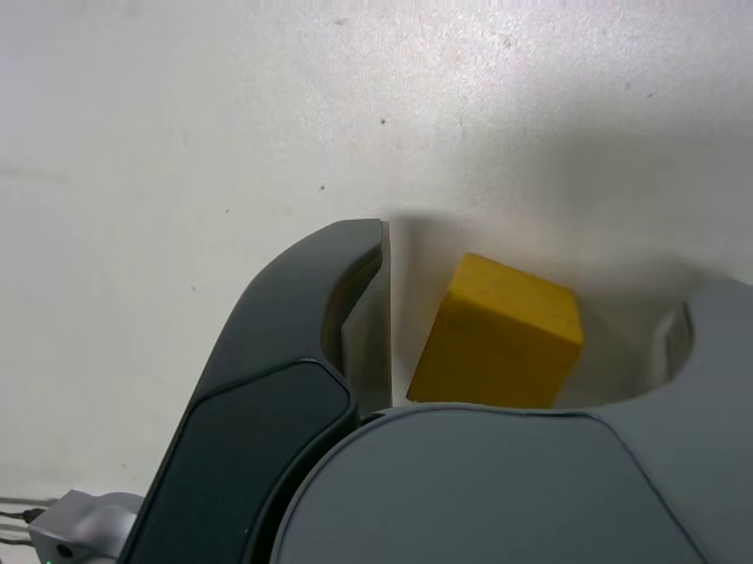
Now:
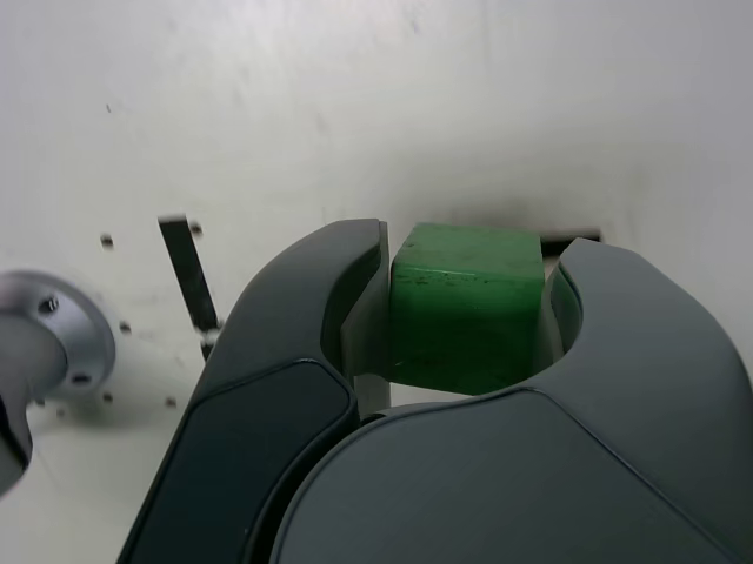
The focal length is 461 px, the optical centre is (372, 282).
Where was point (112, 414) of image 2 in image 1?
out of view
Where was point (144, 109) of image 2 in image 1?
hidden
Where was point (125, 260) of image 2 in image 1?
hidden
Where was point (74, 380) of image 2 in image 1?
out of view
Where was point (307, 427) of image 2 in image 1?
on the gripper
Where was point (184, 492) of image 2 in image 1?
on the gripper
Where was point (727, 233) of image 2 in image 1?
out of view
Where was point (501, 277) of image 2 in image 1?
moved
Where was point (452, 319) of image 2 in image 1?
moved
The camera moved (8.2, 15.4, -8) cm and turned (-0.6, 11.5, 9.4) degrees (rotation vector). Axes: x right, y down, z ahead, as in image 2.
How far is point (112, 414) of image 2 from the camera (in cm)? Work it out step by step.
In image 1: out of view, so can't triangulate
Estimated depth ≈ 37.4 cm
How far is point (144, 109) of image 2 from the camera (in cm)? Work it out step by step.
In image 1: hidden, so can't triangulate
Estimated depth ≈ 27.7 cm
